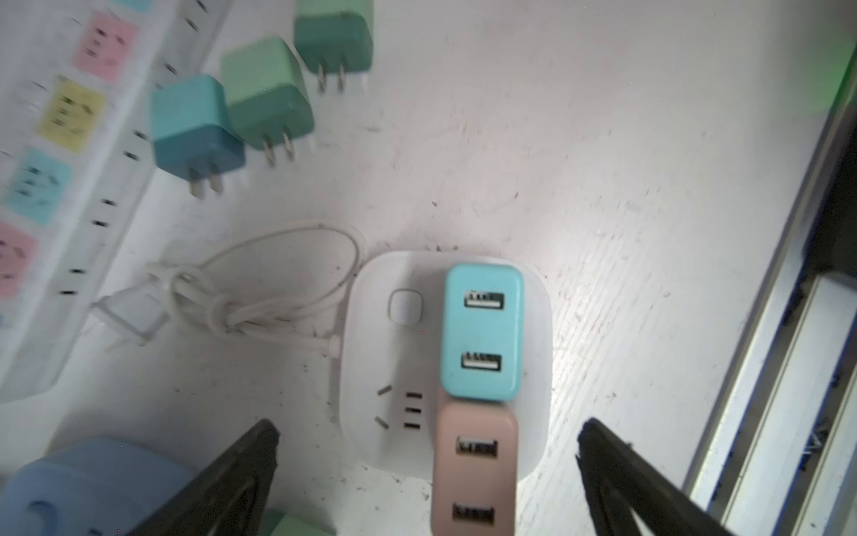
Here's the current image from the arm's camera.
1. From the wrist camera's view, toward which side should the blue socket block at (483,296) be moved to get in line with the gripper?
left
2. Approaching the blue socket block at (483,296): gripper down or up in the image?
up
3. to bring the teal plug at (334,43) to the blue socket block at (483,296), closer to camera or farther from camera?
closer
4. From the blue socket block at (483,296), is the teal plug down or up in the frame?
up
